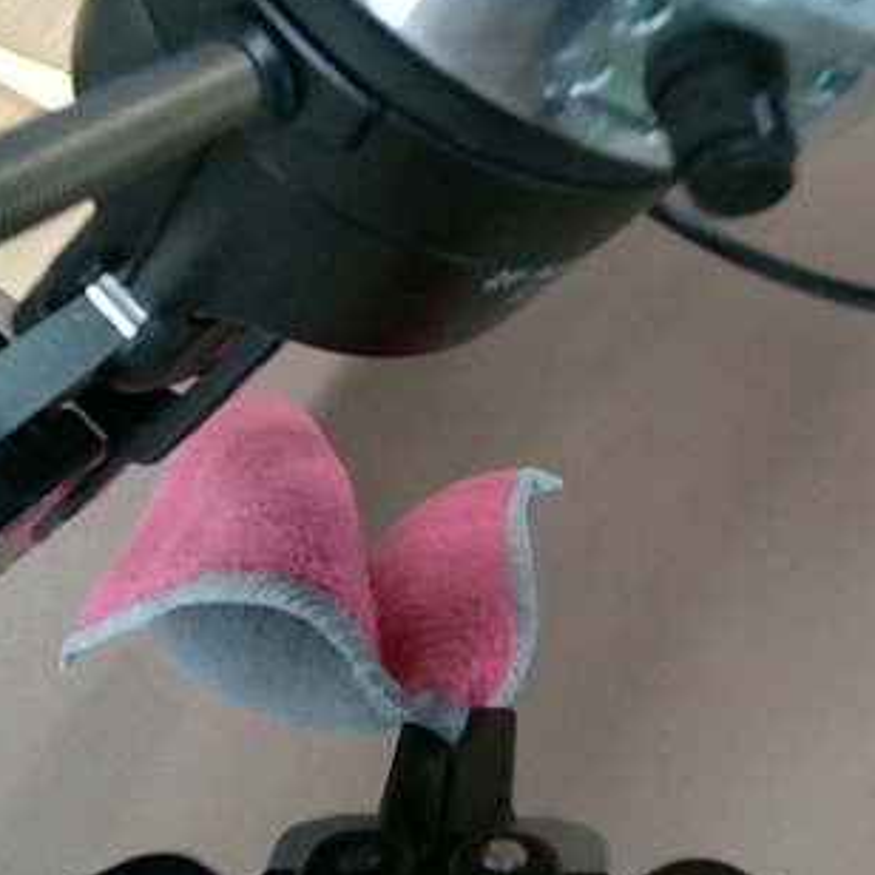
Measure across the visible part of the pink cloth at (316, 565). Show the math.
True span ≈ 4.3 cm
Opposite edges: (281, 717), (340, 468)
Span in pixels = sqrt((340 - 281)^2 + (717 - 468)^2) = 256 px
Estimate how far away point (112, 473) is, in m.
0.195
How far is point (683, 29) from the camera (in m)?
0.111
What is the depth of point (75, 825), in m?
0.479
